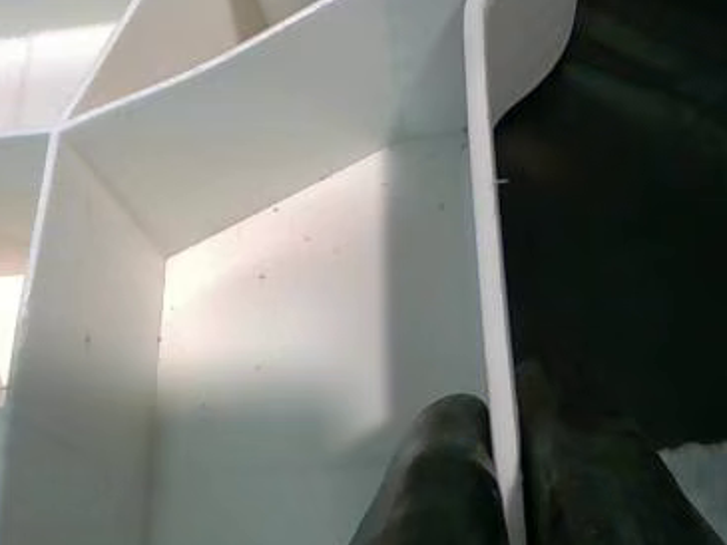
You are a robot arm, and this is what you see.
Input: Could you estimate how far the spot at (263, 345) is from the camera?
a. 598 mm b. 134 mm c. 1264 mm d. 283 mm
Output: b
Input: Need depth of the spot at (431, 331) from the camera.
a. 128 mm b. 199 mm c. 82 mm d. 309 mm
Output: a
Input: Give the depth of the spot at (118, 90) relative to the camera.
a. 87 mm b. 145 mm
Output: b
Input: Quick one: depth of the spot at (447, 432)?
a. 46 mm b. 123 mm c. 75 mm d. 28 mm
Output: c
